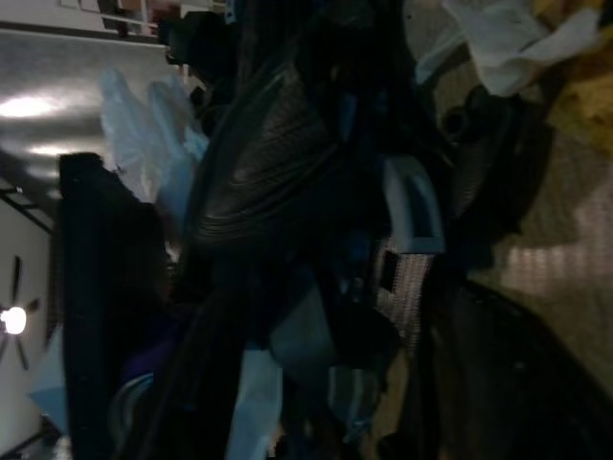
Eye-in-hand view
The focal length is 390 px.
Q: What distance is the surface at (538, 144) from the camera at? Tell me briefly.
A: 9.1 cm, roughly.
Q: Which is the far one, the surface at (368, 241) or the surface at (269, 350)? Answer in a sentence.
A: It would be the surface at (269, 350).
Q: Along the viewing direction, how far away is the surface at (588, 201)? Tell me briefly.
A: Roughly 8.3 cm from the viewpoint.
